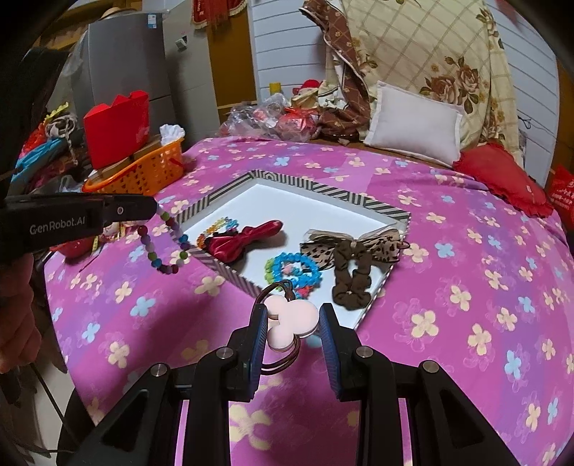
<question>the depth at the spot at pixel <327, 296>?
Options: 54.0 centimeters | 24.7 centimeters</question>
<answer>24.7 centimeters</answer>
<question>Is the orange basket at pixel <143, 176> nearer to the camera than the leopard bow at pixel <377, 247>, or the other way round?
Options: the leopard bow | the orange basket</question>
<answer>the leopard bow</answer>
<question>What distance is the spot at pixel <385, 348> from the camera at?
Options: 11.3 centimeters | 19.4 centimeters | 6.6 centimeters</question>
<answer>19.4 centimeters</answer>
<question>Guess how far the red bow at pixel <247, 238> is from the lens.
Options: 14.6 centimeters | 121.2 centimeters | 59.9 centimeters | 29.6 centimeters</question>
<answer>29.6 centimeters</answer>
